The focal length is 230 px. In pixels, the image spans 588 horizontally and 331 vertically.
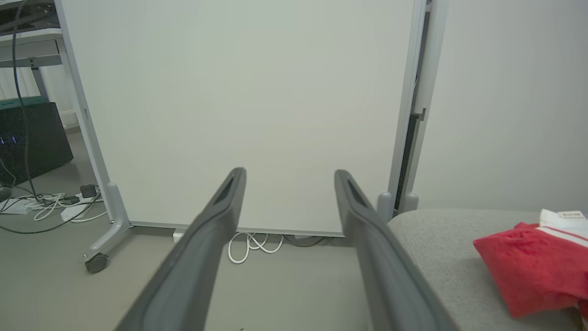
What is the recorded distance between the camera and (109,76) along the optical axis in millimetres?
655

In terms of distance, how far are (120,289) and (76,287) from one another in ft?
0.500

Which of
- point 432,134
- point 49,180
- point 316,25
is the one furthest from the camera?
point 49,180

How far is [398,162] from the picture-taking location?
2.184ft

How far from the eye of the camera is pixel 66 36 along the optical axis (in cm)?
62.5

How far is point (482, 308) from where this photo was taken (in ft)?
0.765

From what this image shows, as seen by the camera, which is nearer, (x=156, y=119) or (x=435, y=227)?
(x=435, y=227)

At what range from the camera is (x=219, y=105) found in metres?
0.653

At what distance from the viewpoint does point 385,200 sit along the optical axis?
708 millimetres

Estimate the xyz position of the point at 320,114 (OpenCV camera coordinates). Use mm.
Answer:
(82, -140, 635)

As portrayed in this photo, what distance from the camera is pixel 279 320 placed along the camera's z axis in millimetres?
579

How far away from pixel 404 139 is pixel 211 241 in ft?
2.203

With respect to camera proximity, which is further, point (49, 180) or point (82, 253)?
point (49, 180)

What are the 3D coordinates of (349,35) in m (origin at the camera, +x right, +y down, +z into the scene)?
(0.143, -0.320, 0.553)

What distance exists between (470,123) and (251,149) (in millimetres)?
619

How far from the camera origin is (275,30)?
565mm

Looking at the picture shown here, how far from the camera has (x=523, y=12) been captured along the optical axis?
48.2 centimetres

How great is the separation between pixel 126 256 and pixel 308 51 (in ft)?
3.002

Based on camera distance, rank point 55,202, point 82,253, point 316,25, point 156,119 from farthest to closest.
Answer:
point 55,202 → point 82,253 → point 156,119 → point 316,25

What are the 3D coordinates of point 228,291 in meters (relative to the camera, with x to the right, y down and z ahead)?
(-0.185, 0.376, 0.660)

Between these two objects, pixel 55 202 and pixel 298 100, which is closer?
pixel 298 100

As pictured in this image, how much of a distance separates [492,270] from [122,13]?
92.5cm

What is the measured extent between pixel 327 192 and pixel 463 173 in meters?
0.405
